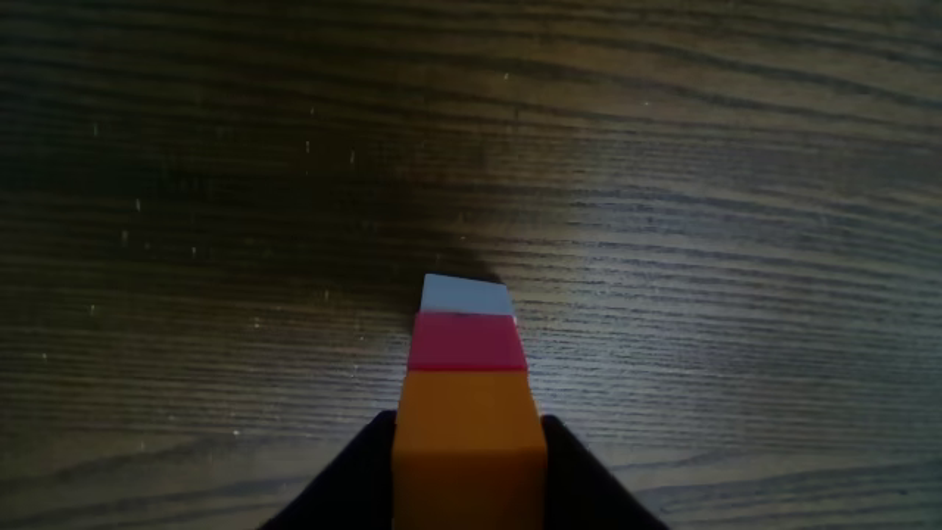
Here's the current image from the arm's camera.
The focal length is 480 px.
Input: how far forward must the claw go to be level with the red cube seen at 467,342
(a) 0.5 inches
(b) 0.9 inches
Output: (b) 0.9 inches
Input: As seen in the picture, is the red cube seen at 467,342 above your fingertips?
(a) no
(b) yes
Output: (b) yes
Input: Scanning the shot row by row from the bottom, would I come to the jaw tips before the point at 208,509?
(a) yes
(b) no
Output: (b) no
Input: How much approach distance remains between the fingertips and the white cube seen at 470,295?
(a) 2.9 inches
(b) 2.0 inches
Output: (b) 2.0 inches
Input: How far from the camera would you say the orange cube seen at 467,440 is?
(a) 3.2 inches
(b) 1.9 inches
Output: (a) 3.2 inches
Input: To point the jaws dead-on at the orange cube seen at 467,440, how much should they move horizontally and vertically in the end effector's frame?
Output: 0.1 inches right, then 0.5 inches up.
